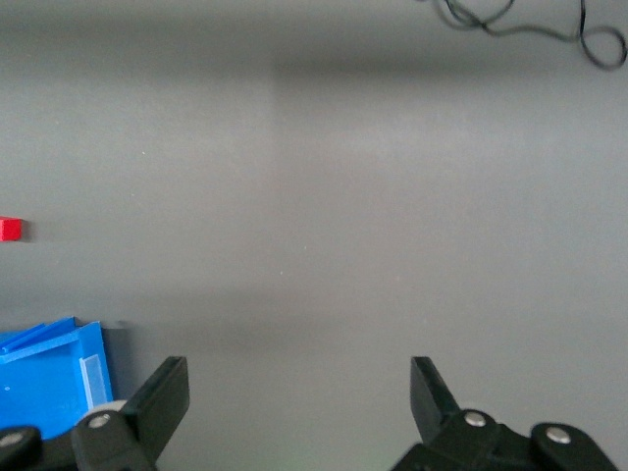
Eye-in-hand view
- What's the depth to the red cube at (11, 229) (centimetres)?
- 61.5 centimetres
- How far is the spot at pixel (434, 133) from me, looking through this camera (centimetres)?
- 58.1 centimetres
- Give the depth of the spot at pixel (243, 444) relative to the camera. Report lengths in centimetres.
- 66.8 centimetres
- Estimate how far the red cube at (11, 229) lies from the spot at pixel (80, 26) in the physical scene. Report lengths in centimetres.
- 34.3 centimetres
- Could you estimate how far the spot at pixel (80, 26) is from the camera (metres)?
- 0.580 metres
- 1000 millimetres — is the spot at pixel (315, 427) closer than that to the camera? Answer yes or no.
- yes
